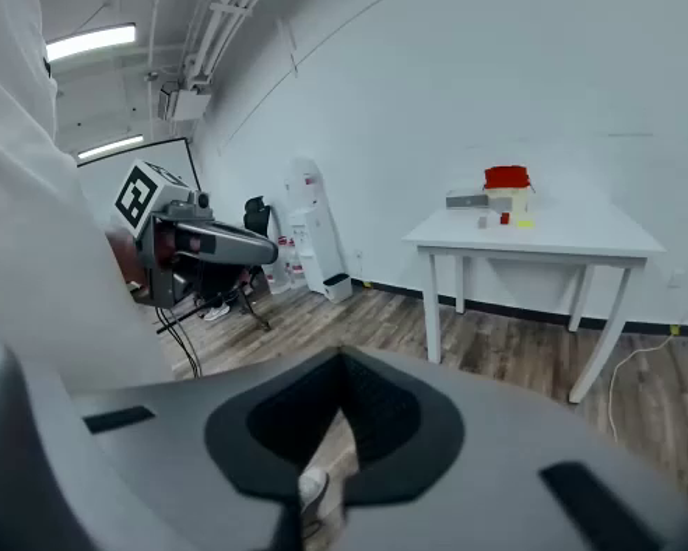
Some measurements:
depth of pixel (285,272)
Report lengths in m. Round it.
2.3 m
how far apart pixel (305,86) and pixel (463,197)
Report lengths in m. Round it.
1.6 m
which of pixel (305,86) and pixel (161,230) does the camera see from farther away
pixel (305,86)
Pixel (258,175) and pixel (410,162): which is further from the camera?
pixel (258,175)
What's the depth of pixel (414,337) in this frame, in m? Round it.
1.3 m
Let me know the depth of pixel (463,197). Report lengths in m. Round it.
1.0 m
